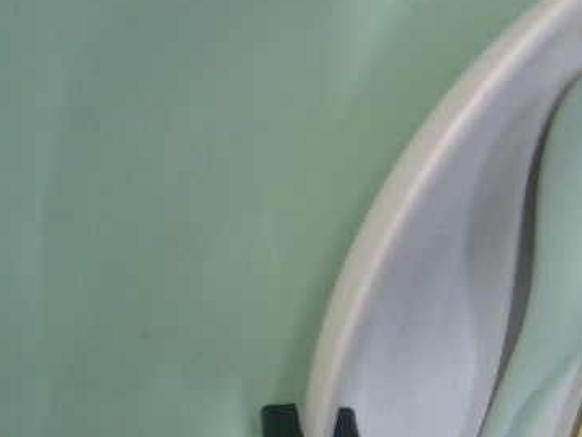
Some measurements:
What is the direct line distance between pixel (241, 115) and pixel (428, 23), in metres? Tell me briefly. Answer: Straight-line distance, pixel (241, 115) to pixel (428, 23): 0.049 m.
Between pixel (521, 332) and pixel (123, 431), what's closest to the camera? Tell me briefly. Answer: Between pixel (521, 332) and pixel (123, 431), the one that comes first in depth is pixel (123, 431).
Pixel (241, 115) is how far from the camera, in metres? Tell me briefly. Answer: The depth of pixel (241, 115) is 0.147 m.
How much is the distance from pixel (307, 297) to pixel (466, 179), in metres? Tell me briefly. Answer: In the real scene, pixel (307, 297) and pixel (466, 179) are separated by 0.043 m, point to point.
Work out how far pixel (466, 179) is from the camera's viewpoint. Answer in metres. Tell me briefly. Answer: Pixel (466, 179) appears at a camera distance of 0.167 m.
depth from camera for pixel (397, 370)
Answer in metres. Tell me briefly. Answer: The distance between the lens and pixel (397, 370) is 0.171 m.
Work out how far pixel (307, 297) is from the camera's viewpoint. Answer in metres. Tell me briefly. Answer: Along the camera's viewing axis, pixel (307, 297) is 0.166 m out.
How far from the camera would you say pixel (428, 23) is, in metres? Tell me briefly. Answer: Seen from the camera, pixel (428, 23) lies at a depth of 0.166 m.
